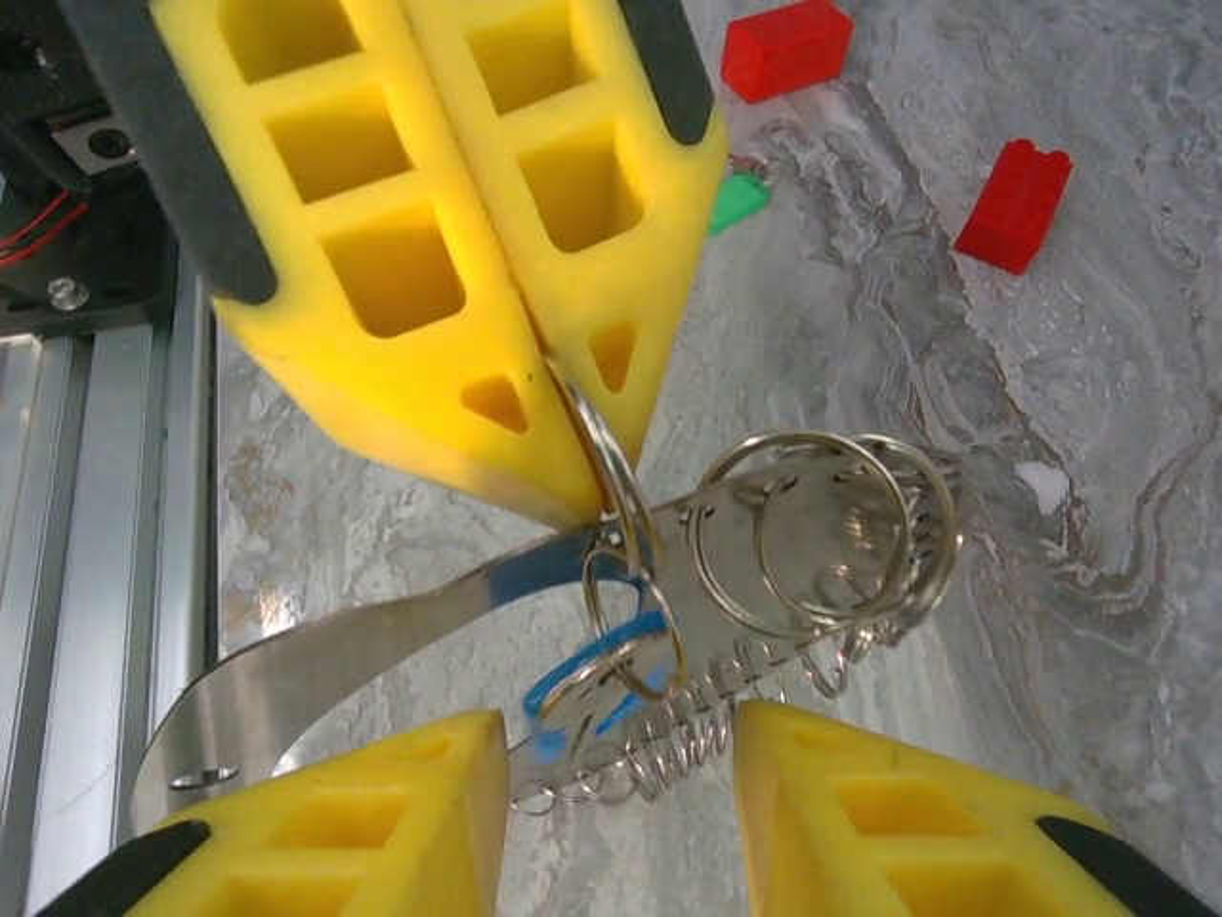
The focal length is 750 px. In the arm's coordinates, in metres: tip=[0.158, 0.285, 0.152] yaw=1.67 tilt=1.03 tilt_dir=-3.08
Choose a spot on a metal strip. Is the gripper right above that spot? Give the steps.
Metal strip: at (100, 682)
Spot straight below the gripper: (595, 858)
Error right in the picture ≈ -0.152 m
Error up in the picture ≈ 0.048 m
Picture right, in the arm's axes = (cos(yaw), sin(yaw)) = (cos(1.67), sin(1.67)) = (-0.099, 0.995)
Picture up, in the arm's axes = (-sin(yaw), cos(yaw)) = (-0.995, -0.099)
Move = error right * picture right + error up * picture up = -0.152 * (-0.099, 0.995) + 0.048 * (-0.995, -0.099) = (-0.033, -0.156) m
Target = tip + move = (0.158, 0.285) + (-0.033, -0.156) = (0.125, 0.129) m
Length of the move = sqrt((-0.033)^2 + (-0.156)^2) = 0.159 m
Lined up (within 0.02 m)? 0.159 >= 0.02, so no
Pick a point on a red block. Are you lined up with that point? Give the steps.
Red block: at (1007, 228)
Spot straight below the gripper: (595, 858)
Error right in the picture ≈ 0.176 m
Error up in the picture ≈ 0.234 m
Picture right, in the arm's axes = (cos(yaw), sin(yaw)) = (cos(1.67), sin(1.67)) = (-0.099, 0.995)
Picture up, in the arm's axes = (-sin(yaw), cos(yaw)) = (-0.995, -0.099)
Move = error right * picture right + error up * picture up = 0.176 * (-0.099, 0.995) + 0.234 * (-0.995, -0.099) = (-0.250, 0.152) m
Target = tip + move = (0.158, 0.285) + (-0.250, 0.152) = (-0.092, 0.437) m
Length of the move = sqrt((-0.250)^2 + 0.152^2) = 0.293 m
Lined up (within 0.02 m)? 0.293 >= 0.02, so no
